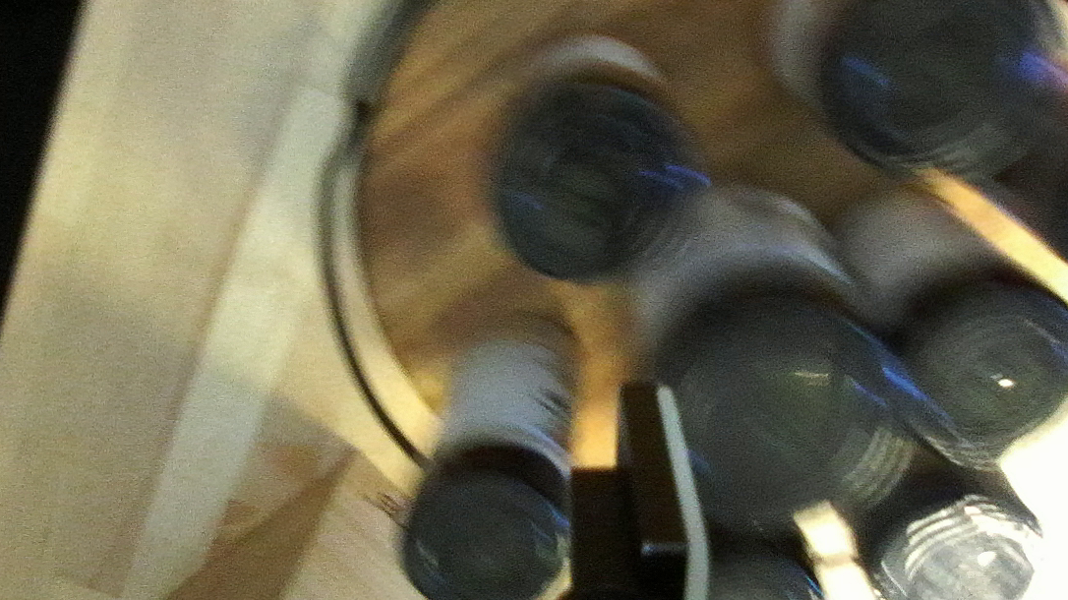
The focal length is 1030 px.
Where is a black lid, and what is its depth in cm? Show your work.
Location: (597, 173)
Endpoints: (517, 255), (651, 98)
Size in pixels = sqrt((651 - 517)^2 + (255 - 98)^2) = 206 px
Physical size ≈ 4.3 cm
Distance = focal length * physical size / size in pixels = 1030 * 4.3 / 206 = 21.5 cm
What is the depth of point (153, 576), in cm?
42.9
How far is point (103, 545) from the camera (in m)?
0.424
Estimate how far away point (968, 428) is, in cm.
23.1
